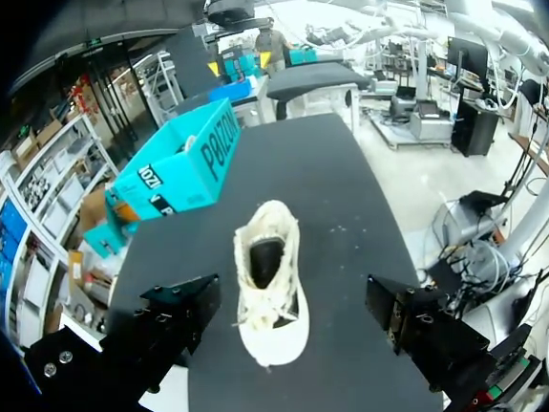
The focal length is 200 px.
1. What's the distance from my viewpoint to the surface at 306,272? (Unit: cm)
About 30.9 centimetres.
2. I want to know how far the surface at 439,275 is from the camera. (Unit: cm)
About 69.9 centimetres.
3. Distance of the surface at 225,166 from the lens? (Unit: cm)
About 57.0 centimetres.
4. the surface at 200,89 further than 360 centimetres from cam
No.
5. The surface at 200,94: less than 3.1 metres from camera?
Yes.
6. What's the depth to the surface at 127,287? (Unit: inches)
About 14.8 inches.
